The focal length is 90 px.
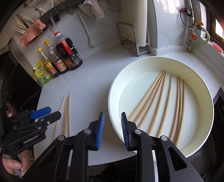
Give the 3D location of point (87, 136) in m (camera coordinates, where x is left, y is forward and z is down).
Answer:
(0.023, 0.072, 0.039)

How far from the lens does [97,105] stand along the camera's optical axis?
28.8cm

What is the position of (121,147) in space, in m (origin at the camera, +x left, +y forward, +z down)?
(-0.024, 0.196, 0.136)

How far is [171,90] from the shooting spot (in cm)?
21.7

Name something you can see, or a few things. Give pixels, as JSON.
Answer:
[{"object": "round cream shallow basin", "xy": [186, 72]}]

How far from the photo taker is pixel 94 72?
1.306ft

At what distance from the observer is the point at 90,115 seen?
272 mm

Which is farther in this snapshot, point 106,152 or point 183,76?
point 183,76

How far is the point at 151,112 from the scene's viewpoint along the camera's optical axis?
7.96 inches

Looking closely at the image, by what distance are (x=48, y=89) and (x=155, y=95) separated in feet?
1.959

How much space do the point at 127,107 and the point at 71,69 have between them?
42.3cm

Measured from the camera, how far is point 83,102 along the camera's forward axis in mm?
311

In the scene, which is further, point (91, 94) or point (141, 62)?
point (91, 94)

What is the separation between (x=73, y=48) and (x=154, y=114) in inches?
19.56

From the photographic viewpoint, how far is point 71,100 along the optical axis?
334mm

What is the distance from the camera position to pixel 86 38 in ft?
1.432

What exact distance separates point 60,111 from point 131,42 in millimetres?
543
